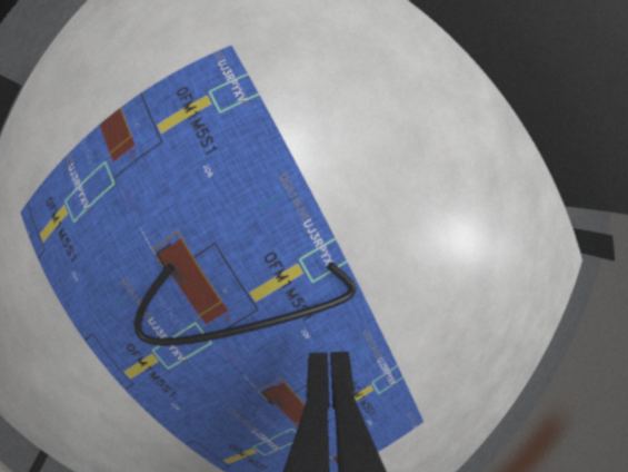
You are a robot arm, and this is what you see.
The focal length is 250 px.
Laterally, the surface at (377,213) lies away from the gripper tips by 0.04 meters right.
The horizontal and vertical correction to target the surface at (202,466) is 0.15 meters left and 0.21 meters down.
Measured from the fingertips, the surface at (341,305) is 0.09 meters away.
